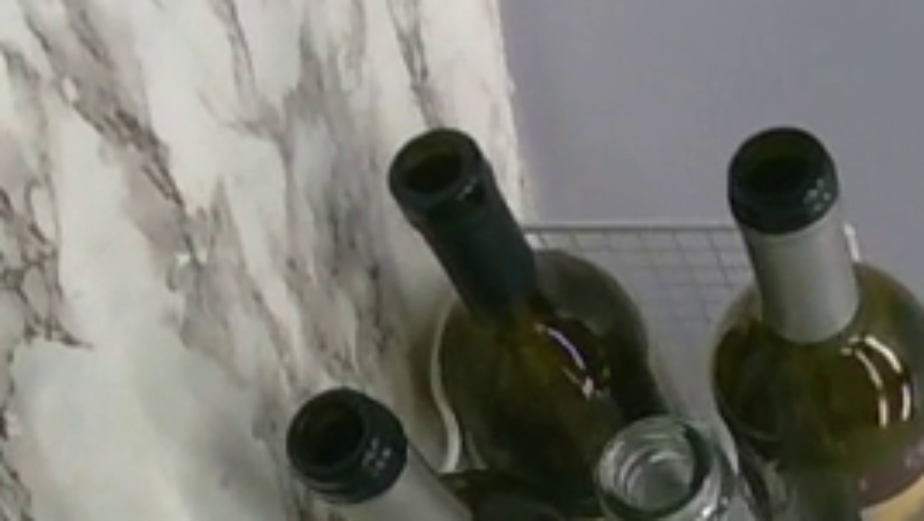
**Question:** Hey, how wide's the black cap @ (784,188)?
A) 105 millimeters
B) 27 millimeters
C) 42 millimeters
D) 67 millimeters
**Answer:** B

